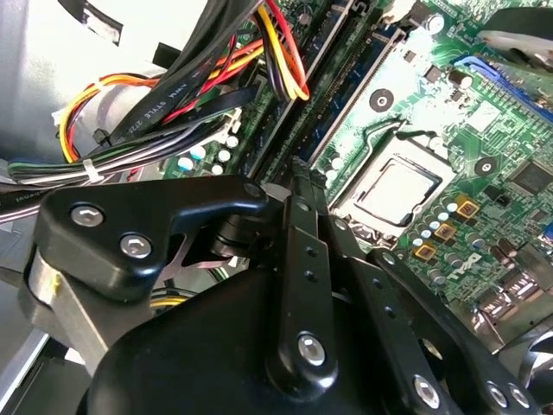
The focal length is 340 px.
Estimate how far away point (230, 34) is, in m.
0.09
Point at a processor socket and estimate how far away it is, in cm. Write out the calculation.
Location: (393, 191)
Edge pixels: (360, 222), (430, 149)
Size in the image = sqrt((430 - 360)^2 + (222 - 149)^2) = 101 px
Actual size: about 5.5 cm
Depth = focal length * actual size / size in the image = 340 * 5.5 / 101 = 18.5 cm
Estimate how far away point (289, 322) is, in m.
0.07
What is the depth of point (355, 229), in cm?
20.6
